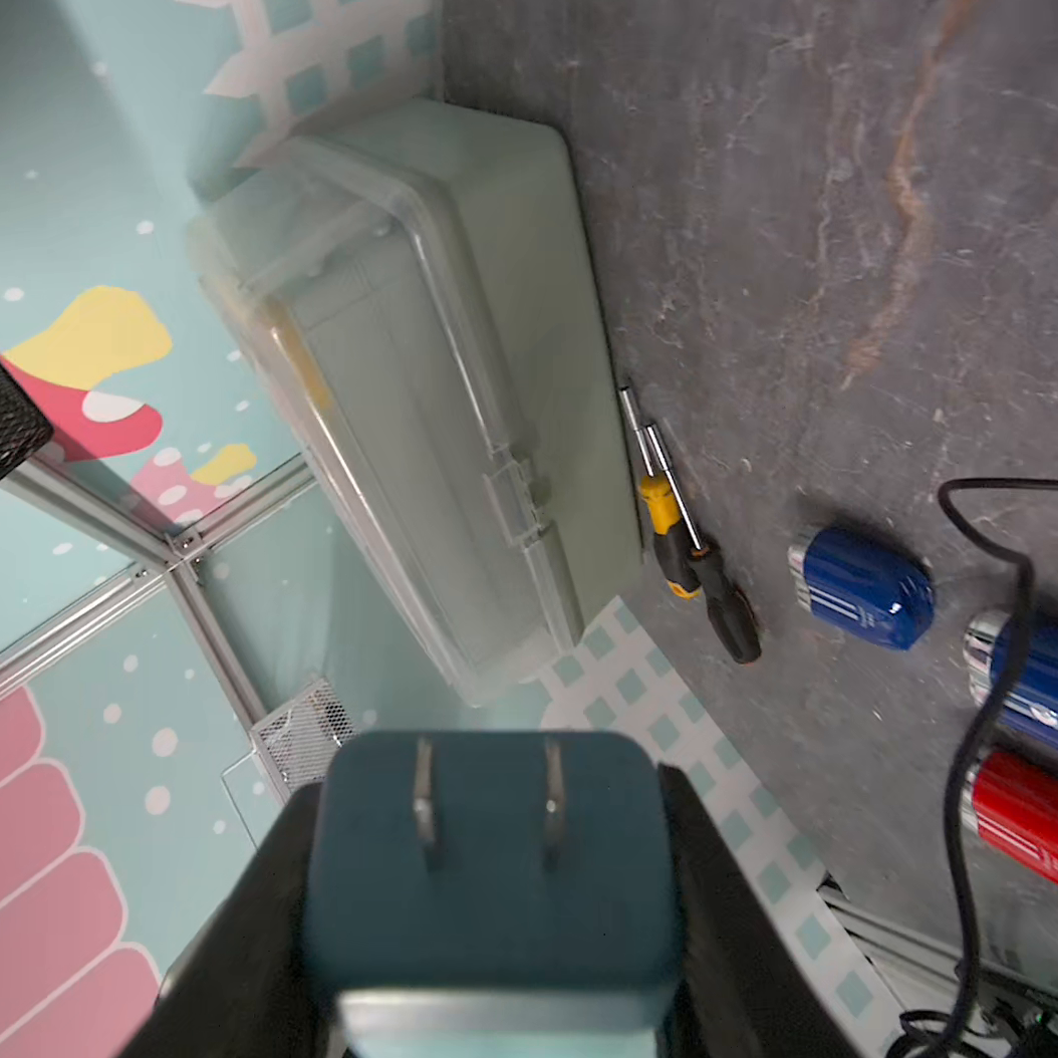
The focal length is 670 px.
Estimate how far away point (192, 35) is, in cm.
41.1
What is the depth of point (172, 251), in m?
0.525
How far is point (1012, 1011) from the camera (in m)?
0.504
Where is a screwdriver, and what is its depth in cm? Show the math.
Pixel: (728, 607)
Opposite edges: (649, 424), (751, 661)
Size in the image = sqrt((751 - 649)**2 + (661 - 424)**2) = 258 px
Real size ~ 19.3 cm
Depth = focal length * real size / size in the image = 670 * 19.3 / 258 = 50.1 cm
